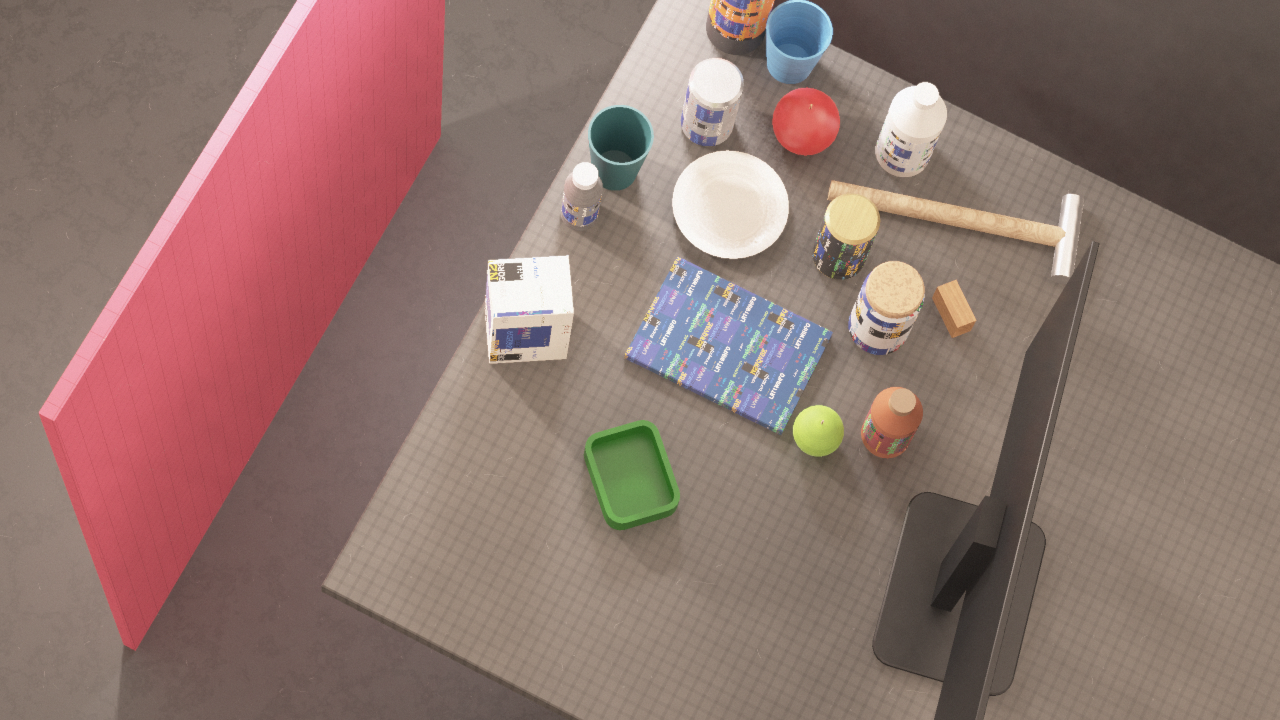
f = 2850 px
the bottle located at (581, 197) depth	11.2 feet
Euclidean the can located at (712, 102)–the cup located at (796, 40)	0.7 feet
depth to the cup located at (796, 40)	11.8 feet
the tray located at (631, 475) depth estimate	11.1 feet
